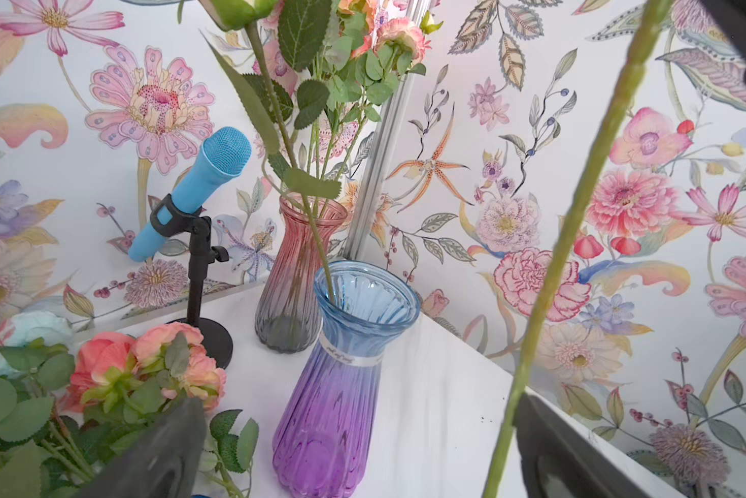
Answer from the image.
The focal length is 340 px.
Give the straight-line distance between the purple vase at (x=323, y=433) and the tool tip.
Estimated at 0.269 meters.
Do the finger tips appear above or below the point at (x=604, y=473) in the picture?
In the picture, the finger tips are above the point at (x=604, y=473).
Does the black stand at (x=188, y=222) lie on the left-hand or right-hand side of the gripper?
Left!
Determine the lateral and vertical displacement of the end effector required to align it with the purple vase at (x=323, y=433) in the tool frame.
It's 0.036 meters left and 0.225 meters down.
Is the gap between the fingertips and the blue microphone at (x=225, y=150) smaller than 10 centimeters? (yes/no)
No
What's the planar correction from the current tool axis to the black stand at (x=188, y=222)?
Shift 0.206 meters left and 0.094 meters down.
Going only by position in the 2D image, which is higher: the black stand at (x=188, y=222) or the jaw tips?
The black stand at (x=188, y=222) is higher in the 2D image.
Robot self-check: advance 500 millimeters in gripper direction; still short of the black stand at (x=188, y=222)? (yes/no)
No
